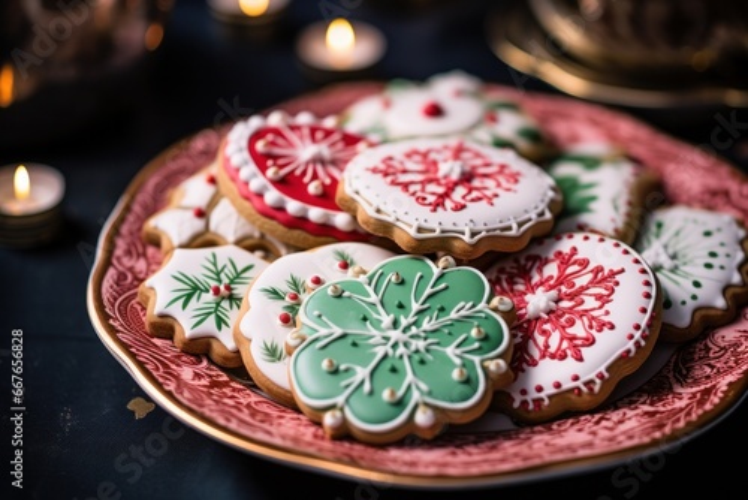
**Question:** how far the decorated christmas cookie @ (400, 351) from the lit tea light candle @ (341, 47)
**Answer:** The distance is about 0.259 meters.

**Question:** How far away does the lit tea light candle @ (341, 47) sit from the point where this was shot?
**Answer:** The depth is 0.667 meters.

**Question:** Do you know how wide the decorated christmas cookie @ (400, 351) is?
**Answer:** Around 0.067 meters across.

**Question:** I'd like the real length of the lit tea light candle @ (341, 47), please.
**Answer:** It's 0.041 meters long.

